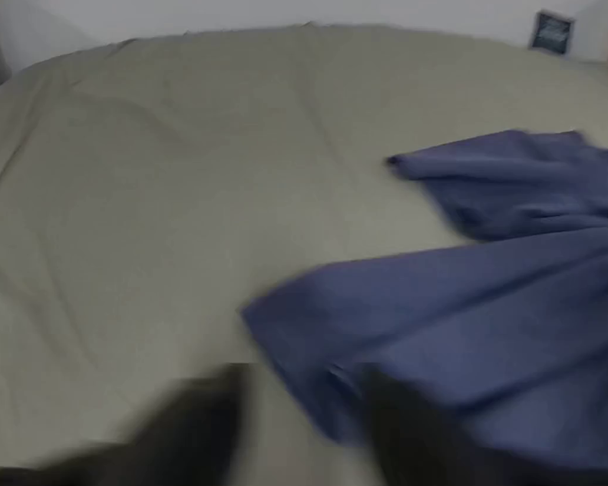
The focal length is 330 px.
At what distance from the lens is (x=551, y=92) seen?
50.1 centimetres

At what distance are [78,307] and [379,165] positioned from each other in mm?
303

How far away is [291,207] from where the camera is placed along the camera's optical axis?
0.943 ft

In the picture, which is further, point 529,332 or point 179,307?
point 179,307

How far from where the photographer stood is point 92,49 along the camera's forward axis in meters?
0.699

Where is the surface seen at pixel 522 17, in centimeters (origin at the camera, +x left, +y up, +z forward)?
(-71.0, 71.3, 76.0)

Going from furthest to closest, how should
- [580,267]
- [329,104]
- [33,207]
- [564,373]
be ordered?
[329,104]
[33,207]
[580,267]
[564,373]

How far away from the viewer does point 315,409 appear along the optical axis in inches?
7.03

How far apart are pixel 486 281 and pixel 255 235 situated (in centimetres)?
17.5

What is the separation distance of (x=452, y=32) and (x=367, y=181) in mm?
858

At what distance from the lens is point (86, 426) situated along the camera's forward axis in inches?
6.53

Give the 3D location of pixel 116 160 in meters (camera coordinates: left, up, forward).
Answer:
(0.214, 0.091, 0.336)

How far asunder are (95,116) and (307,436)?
0.489 metres

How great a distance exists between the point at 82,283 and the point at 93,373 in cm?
8.1

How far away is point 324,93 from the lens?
433mm

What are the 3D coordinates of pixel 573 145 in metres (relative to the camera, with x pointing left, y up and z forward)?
(-0.383, 0.132, 0.360)

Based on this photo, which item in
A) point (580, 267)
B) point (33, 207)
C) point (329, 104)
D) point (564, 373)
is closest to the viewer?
point (564, 373)

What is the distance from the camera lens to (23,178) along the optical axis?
12.70 inches

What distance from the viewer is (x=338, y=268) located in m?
0.238

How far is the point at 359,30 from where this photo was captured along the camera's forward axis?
0.692m

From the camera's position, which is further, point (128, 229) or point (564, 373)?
point (128, 229)

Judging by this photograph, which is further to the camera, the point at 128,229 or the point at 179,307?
the point at 128,229

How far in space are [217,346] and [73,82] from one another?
649 millimetres
